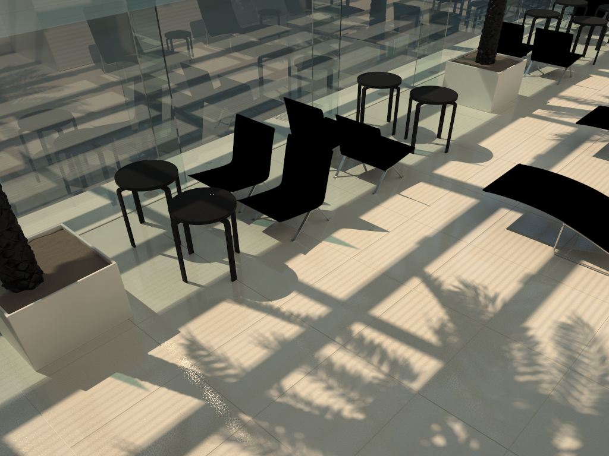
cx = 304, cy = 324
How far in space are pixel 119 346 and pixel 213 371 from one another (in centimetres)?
96

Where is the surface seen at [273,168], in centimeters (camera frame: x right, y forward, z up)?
(-44, 740, 222)

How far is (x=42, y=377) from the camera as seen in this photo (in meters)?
4.51

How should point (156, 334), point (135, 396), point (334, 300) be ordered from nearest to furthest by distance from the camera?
point (135, 396), point (156, 334), point (334, 300)

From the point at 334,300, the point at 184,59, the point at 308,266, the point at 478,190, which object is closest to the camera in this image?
the point at 334,300

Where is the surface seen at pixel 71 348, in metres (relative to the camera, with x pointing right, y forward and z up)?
(-2.12, 4.72, -0.22)

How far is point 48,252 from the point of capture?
4848 mm

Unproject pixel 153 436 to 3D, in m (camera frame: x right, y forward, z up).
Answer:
(-1.18, 4.05, -0.88)

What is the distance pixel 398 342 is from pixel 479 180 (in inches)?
138

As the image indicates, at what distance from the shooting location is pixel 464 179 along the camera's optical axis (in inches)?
281

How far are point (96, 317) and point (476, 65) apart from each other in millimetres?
7677

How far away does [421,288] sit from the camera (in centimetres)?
538

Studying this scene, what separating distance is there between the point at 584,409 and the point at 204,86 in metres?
5.57

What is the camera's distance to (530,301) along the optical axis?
5.22 meters

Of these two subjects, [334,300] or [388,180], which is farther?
[388,180]

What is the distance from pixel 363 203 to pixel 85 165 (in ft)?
11.0

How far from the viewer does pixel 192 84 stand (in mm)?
6343

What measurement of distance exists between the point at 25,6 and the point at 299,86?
3.91 metres

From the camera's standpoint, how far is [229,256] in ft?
17.3

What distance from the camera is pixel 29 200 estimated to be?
554 cm

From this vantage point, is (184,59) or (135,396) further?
(184,59)

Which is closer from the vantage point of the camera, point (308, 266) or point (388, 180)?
point (308, 266)

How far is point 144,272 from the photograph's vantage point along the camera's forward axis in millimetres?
5620
